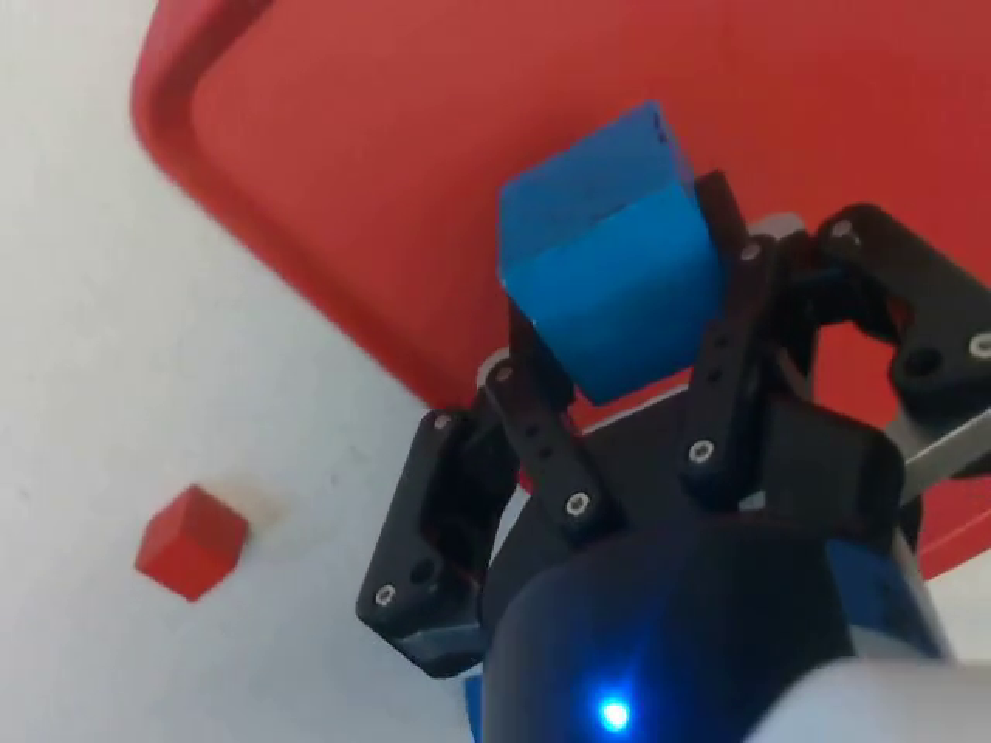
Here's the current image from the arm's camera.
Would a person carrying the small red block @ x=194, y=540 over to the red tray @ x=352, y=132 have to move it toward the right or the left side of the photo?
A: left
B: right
B
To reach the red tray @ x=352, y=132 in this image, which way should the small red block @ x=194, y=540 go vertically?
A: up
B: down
A
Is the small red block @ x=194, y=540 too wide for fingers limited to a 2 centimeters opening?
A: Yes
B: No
A
